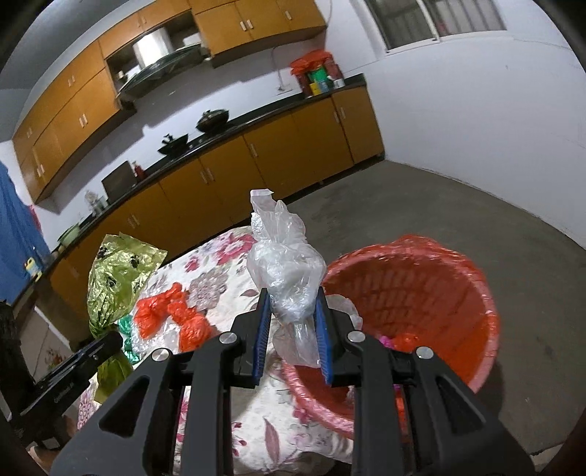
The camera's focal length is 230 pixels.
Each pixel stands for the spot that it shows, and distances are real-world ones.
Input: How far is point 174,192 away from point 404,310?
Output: Around 1721 mm, point to point.
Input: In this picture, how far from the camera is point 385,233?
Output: I'd estimate 1153 mm.
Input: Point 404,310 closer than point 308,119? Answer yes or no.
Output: yes
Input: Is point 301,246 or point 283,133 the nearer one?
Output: Point 301,246, it seems.
